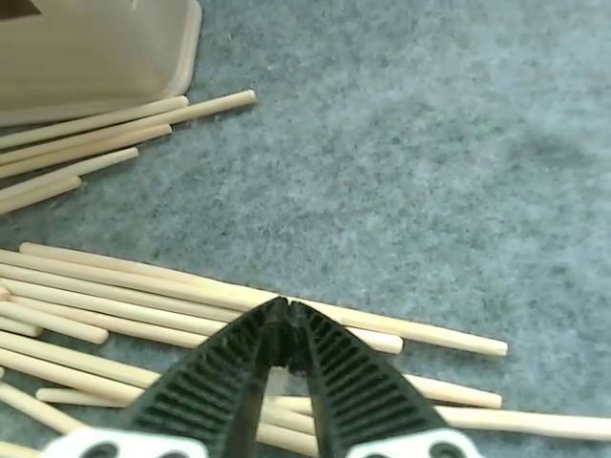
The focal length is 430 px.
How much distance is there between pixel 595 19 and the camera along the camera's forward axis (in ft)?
0.574

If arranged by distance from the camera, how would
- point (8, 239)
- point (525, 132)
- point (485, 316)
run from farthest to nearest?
point (8, 239)
point (525, 132)
point (485, 316)

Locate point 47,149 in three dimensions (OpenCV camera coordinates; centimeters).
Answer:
(-12.4, -3.7, 19.9)

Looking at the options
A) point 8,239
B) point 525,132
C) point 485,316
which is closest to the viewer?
point 485,316

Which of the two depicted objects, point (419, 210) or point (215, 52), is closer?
point (419, 210)

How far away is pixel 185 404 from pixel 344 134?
0.123m

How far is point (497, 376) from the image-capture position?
5.33 inches

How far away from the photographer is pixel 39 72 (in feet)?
0.605

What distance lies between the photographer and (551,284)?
141mm

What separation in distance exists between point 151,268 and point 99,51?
0.291 feet

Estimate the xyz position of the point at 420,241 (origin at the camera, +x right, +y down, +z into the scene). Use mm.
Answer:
(37, 5, 155)

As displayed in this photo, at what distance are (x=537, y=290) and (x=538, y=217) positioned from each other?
0.026m

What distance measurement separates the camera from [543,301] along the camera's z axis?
140 millimetres

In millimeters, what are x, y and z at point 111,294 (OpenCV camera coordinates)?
(-78, 25, 165)

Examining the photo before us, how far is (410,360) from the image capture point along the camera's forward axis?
5.58 inches

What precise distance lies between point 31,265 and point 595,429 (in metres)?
0.208

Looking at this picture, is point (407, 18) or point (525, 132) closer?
point (525, 132)

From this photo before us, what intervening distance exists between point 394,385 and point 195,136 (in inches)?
5.64

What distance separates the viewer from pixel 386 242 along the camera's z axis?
0.157 meters

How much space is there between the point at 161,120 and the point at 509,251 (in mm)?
153

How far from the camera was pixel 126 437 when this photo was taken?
2.88 inches

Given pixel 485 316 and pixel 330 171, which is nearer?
pixel 485 316

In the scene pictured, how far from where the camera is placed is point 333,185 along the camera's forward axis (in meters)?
0.169
